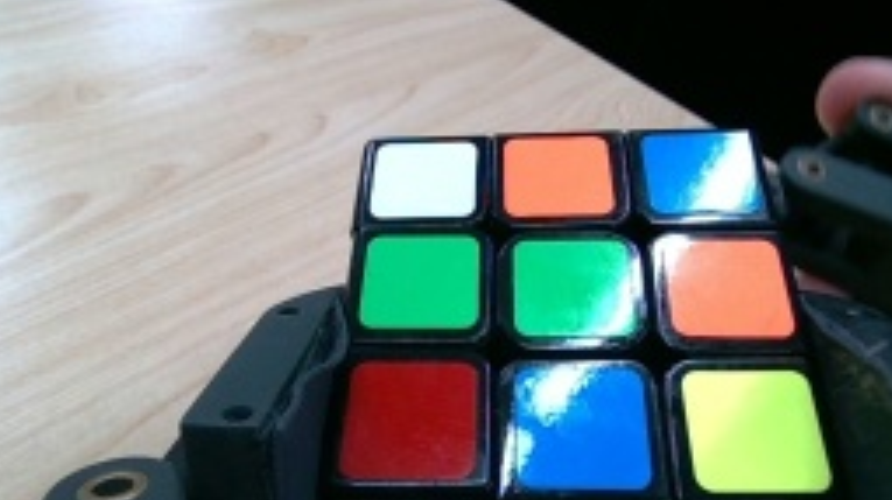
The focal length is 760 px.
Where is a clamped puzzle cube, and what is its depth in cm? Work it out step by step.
Position in the image: (578, 417)
Edge pixels: (340, 386), (809, 369)
Size in the image = sqrt((809 - 340)**2 + (386 - 369)**2) = 469 px
Physical size ~ 5.5 cm
Distance = focal length * physical size / size in the image = 760 * 5.5 / 469 = 8.9 cm
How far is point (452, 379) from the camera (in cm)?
9.0
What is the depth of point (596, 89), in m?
0.454
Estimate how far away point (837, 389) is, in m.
0.085
